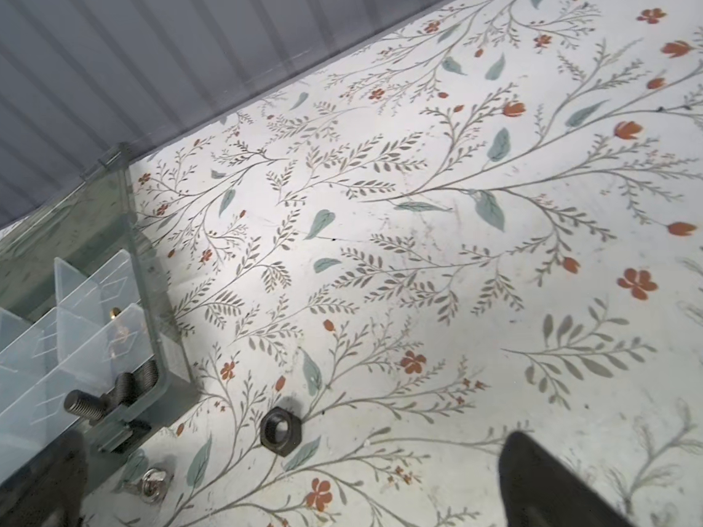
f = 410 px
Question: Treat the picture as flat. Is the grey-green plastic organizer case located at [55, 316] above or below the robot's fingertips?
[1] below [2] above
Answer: [2]

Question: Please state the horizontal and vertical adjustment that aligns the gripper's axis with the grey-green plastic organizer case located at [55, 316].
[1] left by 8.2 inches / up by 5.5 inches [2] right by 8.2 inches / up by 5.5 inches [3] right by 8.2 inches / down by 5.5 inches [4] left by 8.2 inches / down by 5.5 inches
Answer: [4]

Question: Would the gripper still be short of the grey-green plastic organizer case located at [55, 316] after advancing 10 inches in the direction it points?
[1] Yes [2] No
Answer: [2]

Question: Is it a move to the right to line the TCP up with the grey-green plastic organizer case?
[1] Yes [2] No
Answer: [2]

